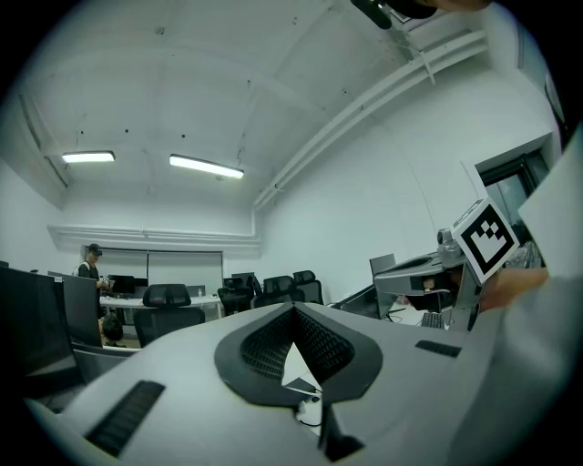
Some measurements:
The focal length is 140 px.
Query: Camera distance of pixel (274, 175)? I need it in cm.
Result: Close to 303.9cm.
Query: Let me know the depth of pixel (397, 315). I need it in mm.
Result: Roughly 797mm.
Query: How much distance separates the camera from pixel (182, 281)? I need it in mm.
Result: Pixel (182, 281) sits about 2579mm away.
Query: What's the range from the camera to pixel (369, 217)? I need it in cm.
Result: Its depth is about 154.1cm.
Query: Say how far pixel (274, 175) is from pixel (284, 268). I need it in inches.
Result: Roughly 84.2in.
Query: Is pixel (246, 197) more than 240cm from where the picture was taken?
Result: Yes
